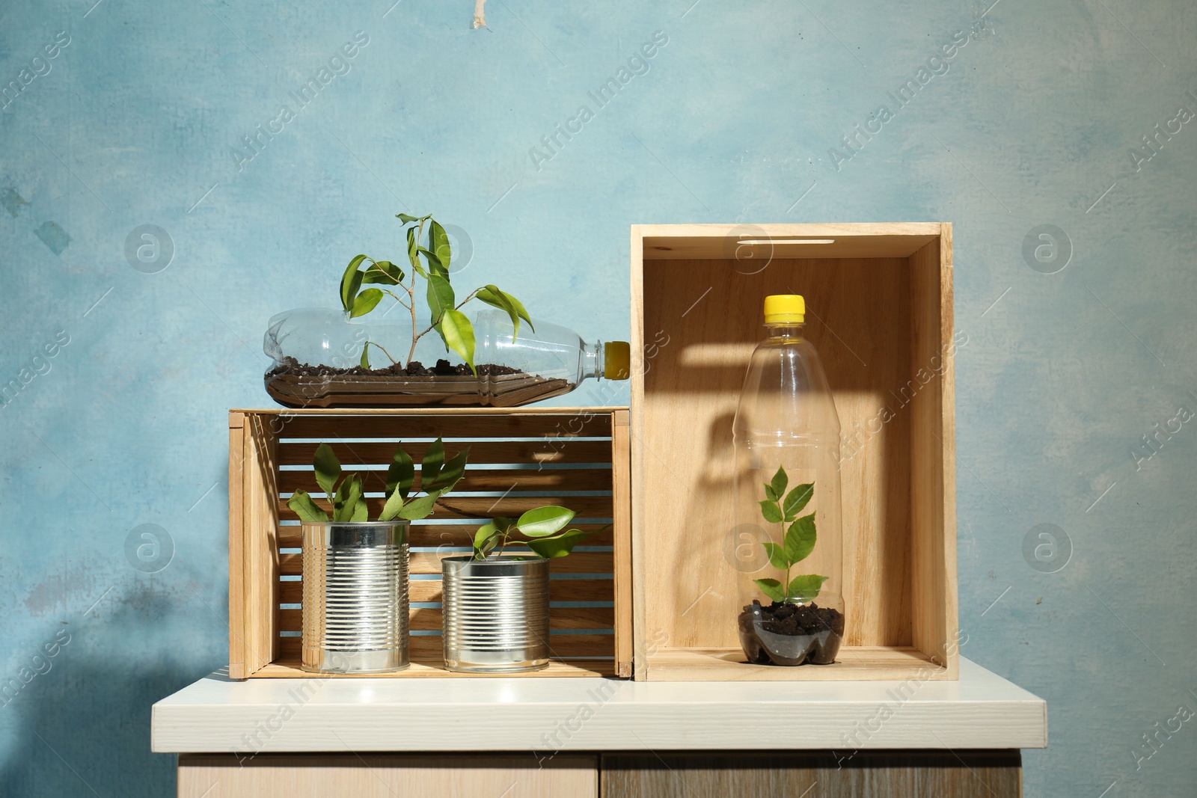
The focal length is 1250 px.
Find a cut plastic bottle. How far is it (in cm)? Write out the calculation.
Location: (787, 496)
Endpoints: (783, 295), (794, 664)
Size in pixels = sqrt((794 - 783)**2 + (664 - 295)**2) = 369 px
True size ~ 27.8 cm
Distance = focal length * true size / size in pixels = 1250 * 27.8 / 369 = 94.2 cm
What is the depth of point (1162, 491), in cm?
114.6
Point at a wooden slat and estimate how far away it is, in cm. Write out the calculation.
Location: (435, 618)
Endpoints: (279, 621), (614, 616)
Size in pixels = sqrt((614 - 279)**2 + (621 - 616)**2) = 335 px
True size ~ 27.2 cm
Distance = focal length * true size / size in pixels = 1250 * 27.2 / 335 = 101.5 cm
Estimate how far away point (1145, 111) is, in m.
1.169
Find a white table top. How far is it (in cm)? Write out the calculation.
Location: (595, 712)
Endpoints: (152, 724), (1044, 712)
Size in pixels = sqrt((1044 - 152)**2 + (724 - 712)**2) = 892 px
True size ~ 58.8 cm
Distance = focal length * true size / size in pixels = 1250 * 58.8 / 892 = 82.4 cm
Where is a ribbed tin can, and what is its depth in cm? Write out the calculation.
Location: (354, 597)
Endpoints: (353, 672), (356, 522)
Size in pixels = sqrt((356 - 353)**2 + (672 - 522)**2) = 150 px
True size ~ 11.1 cm
Distance = focal length * true size / size in pixels = 1250 * 11.1 / 150 = 92.5 cm
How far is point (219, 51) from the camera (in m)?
1.195
